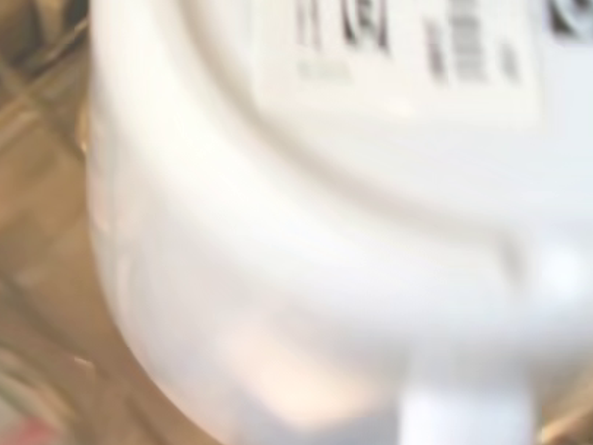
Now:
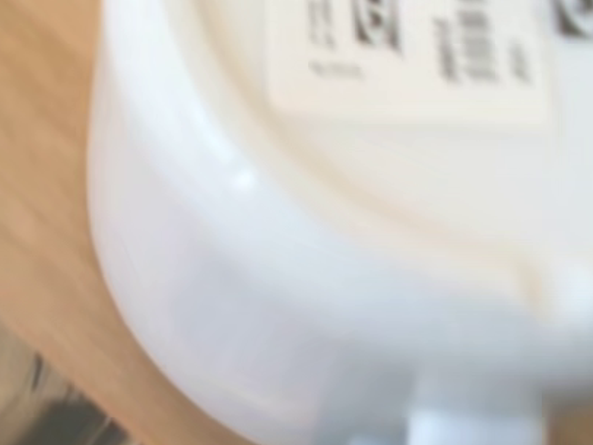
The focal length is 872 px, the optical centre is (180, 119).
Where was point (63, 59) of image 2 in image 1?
out of view
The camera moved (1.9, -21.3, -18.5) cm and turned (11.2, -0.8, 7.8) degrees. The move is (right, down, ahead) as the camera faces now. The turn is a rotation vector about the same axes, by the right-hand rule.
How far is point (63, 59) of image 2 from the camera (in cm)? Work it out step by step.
Match in image 1: out of view, so can't triangulate
Depth by eye ~ 18.0 cm
